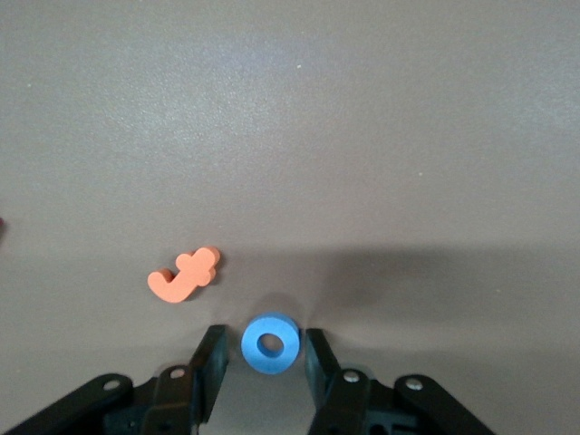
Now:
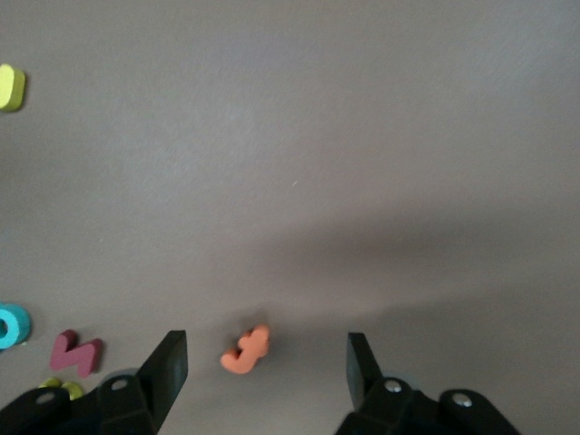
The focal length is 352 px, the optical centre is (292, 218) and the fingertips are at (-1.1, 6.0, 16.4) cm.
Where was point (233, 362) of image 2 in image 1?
[163, 285]
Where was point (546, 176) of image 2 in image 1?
out of view
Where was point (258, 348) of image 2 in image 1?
[199, 274]
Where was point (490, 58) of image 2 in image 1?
out of view
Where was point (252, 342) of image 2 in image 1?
[194, 263]
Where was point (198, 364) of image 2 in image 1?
[119, 278]
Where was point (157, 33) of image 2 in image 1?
out of view
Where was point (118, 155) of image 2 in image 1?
out of view
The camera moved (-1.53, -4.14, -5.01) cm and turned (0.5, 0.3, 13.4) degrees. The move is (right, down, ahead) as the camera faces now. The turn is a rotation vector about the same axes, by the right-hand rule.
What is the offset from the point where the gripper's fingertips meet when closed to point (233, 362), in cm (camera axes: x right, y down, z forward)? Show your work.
In image 1: (163, 285)
Lens distortion: small
Without the rotation = (163, 285) rotated by (-0.5, -0.3, -13.4) degrees = (180, 317)
Parallax in x = 180 - 233 = -53 px
Pixels from centre = 180 - 292 = -112 px
Depth = (focal length * move right - pixels from centre * move ahead) / parallax = (352 * (-1.53) - (-112) * (-5.01)) / (-53) = (-538.56 - 561.12) / (-53) = -1099.68 / (-53) = 20.7 cm
Right of the camera = (x - centre x) * depth / focal length = (233 - 292) * 20.7 / 352 = -3.5 cm
Down from the camera = (y - centre y) * depth / focal length = (362 - 218) * 20.7 / 352 = 8.5 cm
Offset = (right, down, depth) - fingertips = (-3.5, 8.5, 20.7) - (-1.1, 6.0, 16.4) = (-2.4, 2.5, 4.3) cm
Between the fingers? no
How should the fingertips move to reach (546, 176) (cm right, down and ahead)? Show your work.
In image 1: out of view, so can't triangulate
Depth by eye ≈ 19.5 cm
Right of the camera = (x - centre x) * depth / focal length = (546 - 292) * 19.5 / 352 = 14.1 cm
Down from the camera = (y - centre y) * depth / focal length = (176 - 218) * 19.5 / 352 = -2.3 cm
Offset = (right, down, depth) - fingertips = (14.1, -2.3, 19.5) - (-1.1, 6.0, 16.4) = (15.2, -8.3, 3.1) cm
Between the fingers? no
